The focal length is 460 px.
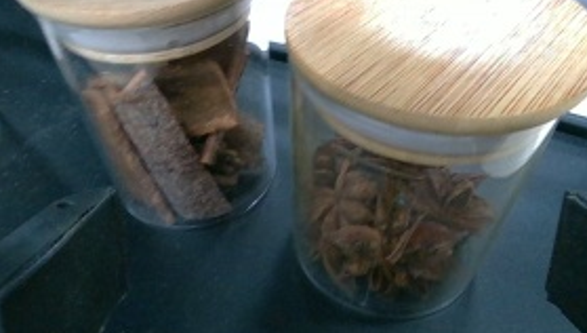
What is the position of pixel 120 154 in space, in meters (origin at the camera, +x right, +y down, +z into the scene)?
(-0.055, -0.004, 0.146)

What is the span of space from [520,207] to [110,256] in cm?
15.1

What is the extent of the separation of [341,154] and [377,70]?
2.2 cm

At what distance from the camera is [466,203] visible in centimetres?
10.5

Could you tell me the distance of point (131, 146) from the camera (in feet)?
0.468

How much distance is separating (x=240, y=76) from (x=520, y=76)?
0.078m

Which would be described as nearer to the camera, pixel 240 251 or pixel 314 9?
pixel 314 9

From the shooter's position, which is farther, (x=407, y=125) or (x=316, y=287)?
(x=316, y=287)

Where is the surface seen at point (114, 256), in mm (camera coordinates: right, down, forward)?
(-30, 15, 77)

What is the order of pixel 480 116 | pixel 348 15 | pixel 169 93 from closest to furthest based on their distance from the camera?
pixel 480 116, pixel 348 15, pixel 169 93

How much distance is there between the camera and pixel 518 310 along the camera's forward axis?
0.144m

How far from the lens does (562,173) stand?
184mm

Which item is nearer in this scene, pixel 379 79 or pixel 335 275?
pixel 379 79

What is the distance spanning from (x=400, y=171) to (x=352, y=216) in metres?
0.023

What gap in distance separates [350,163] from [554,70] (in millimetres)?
44

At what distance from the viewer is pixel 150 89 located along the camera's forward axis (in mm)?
122

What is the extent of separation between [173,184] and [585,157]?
0.166 meters

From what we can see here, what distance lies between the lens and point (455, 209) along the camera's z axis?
10.7 cm

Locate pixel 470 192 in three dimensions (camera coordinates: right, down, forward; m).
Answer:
(0.040, 0.006, 0.102)

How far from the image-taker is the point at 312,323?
142 mm

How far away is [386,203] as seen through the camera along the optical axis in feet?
0.353

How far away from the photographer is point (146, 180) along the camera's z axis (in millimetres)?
151

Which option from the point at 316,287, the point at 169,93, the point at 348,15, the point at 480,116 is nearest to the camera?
the point at 480,116
